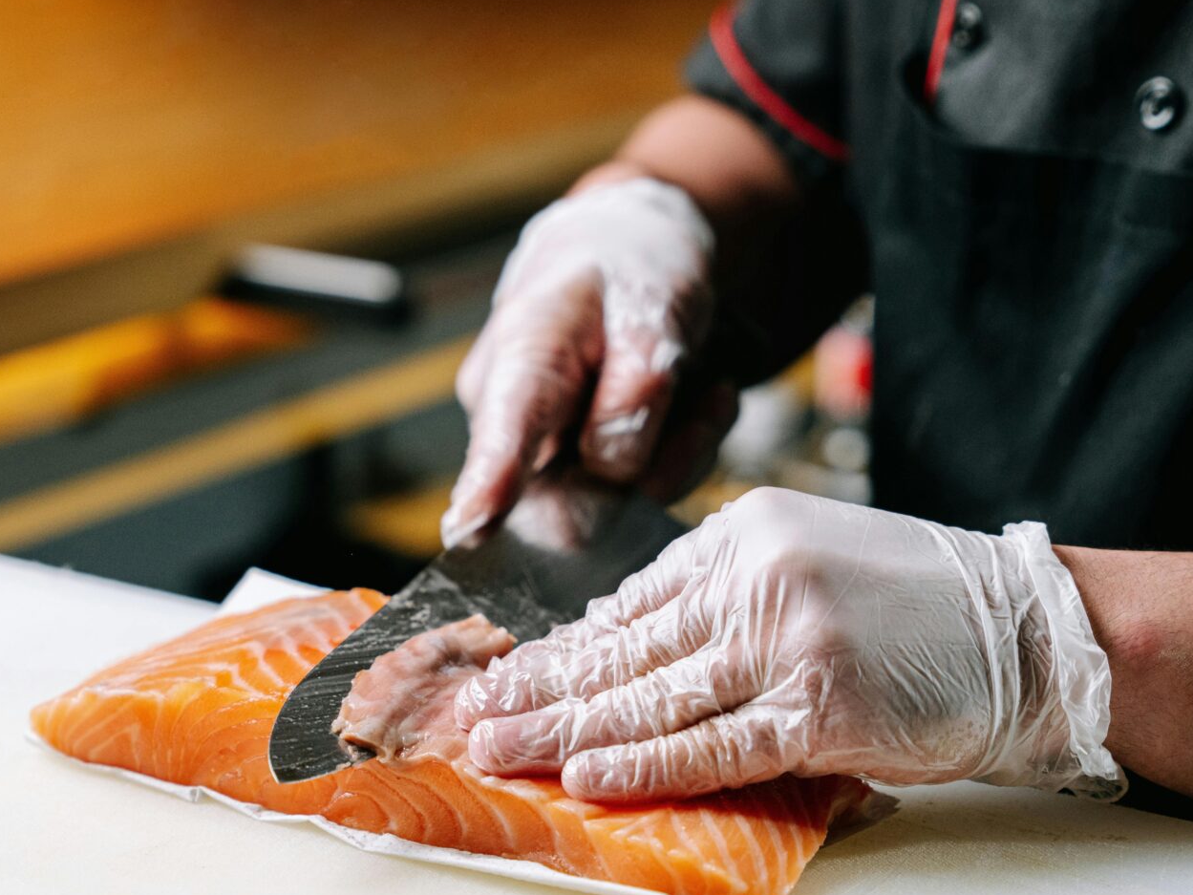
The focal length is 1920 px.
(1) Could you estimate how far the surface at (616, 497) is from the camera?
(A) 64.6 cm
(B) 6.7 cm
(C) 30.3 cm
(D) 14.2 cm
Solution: A
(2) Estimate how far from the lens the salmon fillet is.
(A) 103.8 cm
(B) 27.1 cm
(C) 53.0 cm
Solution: C
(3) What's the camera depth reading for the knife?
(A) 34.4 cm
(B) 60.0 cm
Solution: B
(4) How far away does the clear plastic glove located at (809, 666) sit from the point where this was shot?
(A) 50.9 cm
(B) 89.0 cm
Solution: A
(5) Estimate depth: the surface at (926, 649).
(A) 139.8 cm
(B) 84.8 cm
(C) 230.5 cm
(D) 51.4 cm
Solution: D
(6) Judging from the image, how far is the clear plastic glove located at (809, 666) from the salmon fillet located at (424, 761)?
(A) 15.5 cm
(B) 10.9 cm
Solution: B
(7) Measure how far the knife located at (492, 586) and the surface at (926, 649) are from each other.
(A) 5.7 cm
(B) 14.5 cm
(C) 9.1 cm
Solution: B
